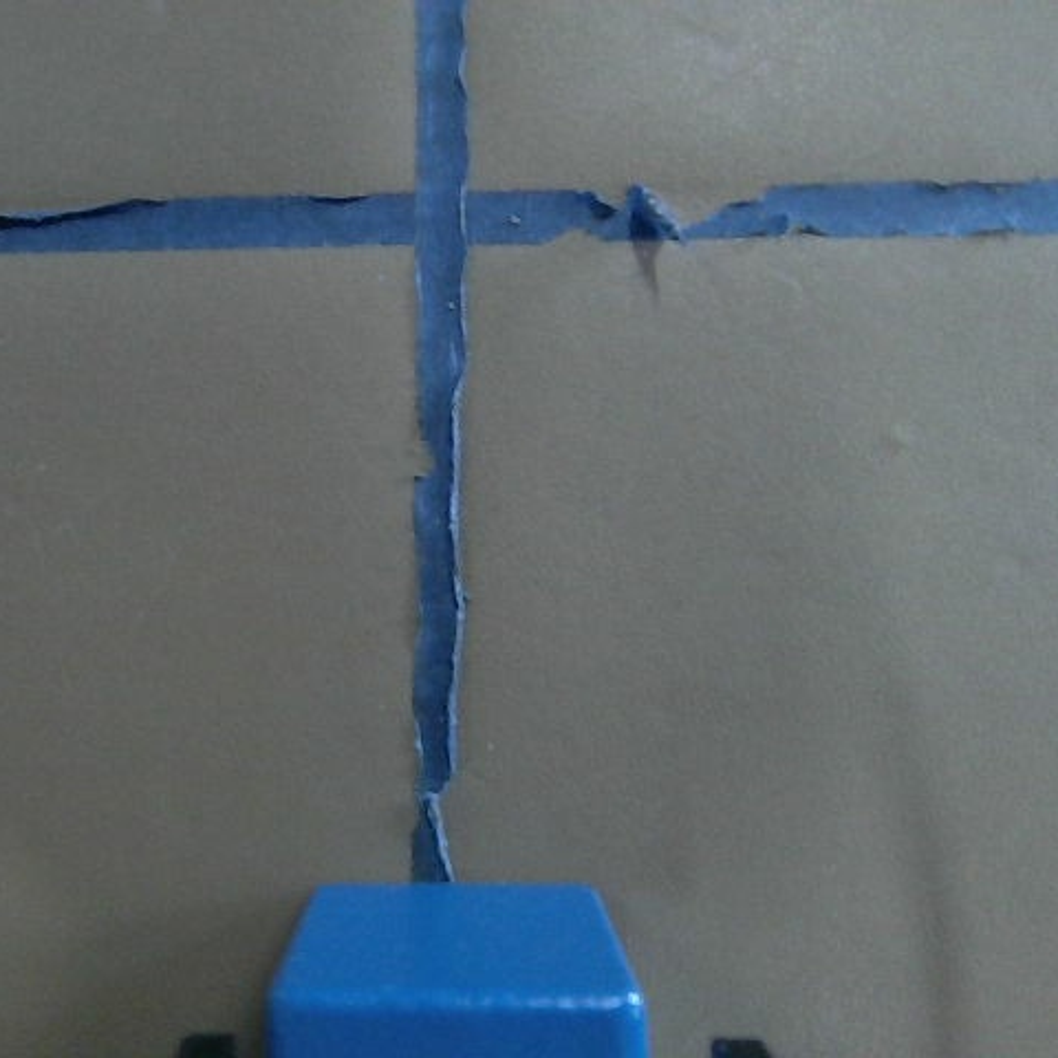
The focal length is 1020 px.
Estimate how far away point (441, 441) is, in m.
0.186
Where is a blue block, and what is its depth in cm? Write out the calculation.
Pixel: (395, 970)
Edge pixels: (281, 970), (629, 970)
Apparent size = 629 − 281 = 348 px
Real size ≈ 4.8 cm
Distance from the camera = focal length × real size ÷ apparent size = 1020 × 4.8 ÷ 348 = 14.1 cm
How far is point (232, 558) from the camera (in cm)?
18.7
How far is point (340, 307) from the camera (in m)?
0.188
